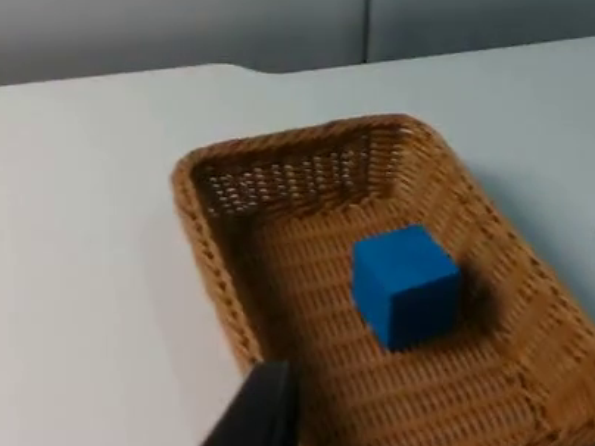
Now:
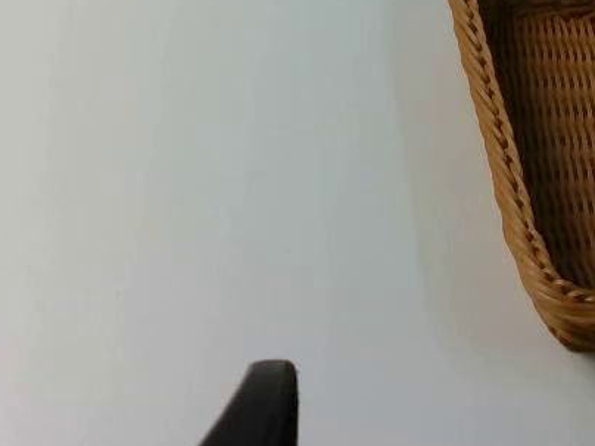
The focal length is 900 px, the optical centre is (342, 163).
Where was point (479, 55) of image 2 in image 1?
[219, 279]
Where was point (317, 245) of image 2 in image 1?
out of view
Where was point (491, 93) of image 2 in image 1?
[234, 314]
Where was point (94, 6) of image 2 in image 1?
out of view
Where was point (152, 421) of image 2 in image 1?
out of view
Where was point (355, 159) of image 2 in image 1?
[126, 405]
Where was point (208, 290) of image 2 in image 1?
out of view
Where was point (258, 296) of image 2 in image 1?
out of view
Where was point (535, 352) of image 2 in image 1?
out of view
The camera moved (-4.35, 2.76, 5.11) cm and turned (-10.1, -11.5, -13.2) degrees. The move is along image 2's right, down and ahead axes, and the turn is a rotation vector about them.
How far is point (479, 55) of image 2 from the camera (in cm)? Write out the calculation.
Same point in image 1: (219, 279)
Lens distortion: small
Without the rotation = (219, 279) rotated by (10.1, 11.5, 13.2) degrees = (395, 110)
Disparity in x = 395 - 479 = -84 px
Pixels from centre = 395 - 342 = 53 px
Depth = (focal length · move right - pixels from centre · move ahead) / disparity = (900 · (-4.35) - 53 · 5.11) / (-84) = (-3915 - 270.83) / (-84) = -4185.83 / (-84) = 49.8 cm
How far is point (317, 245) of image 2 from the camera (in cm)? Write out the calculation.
Same point in image 1: out of view, so can't triangulate
Estimated depth ≈ 47.9 cm
